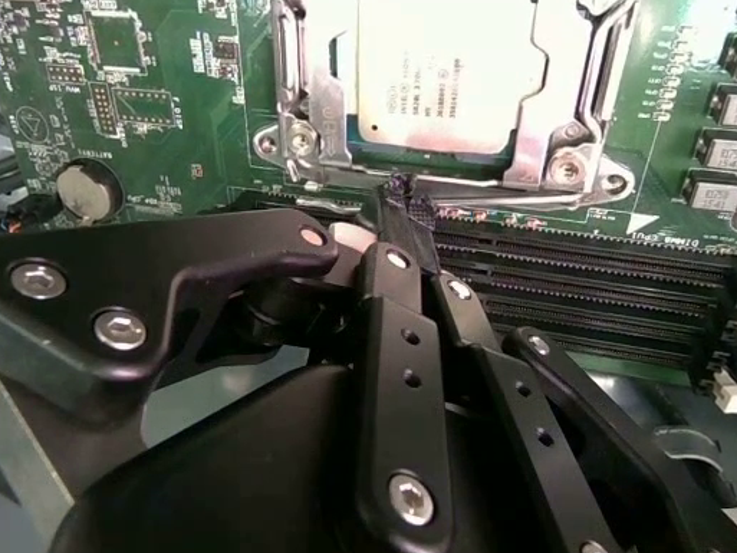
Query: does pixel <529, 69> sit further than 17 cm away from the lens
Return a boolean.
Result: False
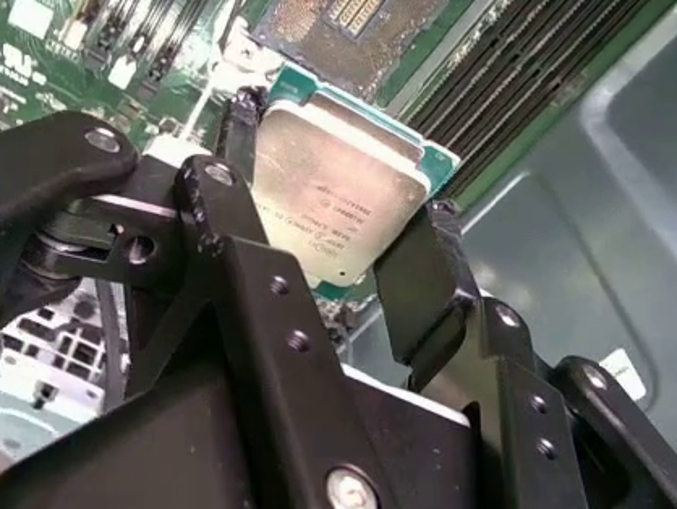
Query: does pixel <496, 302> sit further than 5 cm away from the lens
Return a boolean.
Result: True
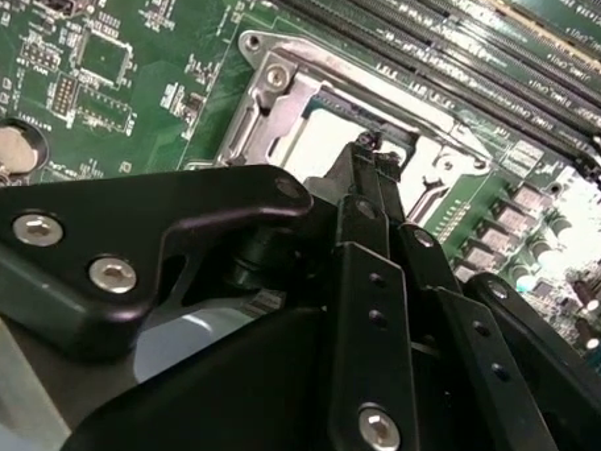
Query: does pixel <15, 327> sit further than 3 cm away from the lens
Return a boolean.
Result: True
